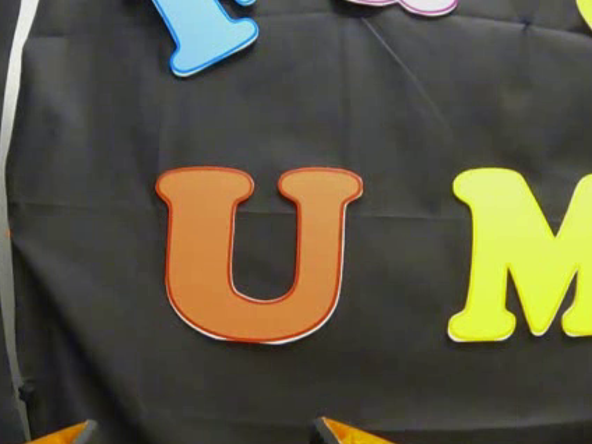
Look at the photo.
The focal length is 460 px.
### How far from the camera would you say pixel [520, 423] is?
573 millimetres.

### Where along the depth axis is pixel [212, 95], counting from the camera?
651 millimetres.

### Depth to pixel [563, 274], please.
591 millimetres.

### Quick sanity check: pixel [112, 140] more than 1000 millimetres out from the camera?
Nope.

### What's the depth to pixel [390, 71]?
638 millimetres.

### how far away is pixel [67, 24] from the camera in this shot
674 millimetres.

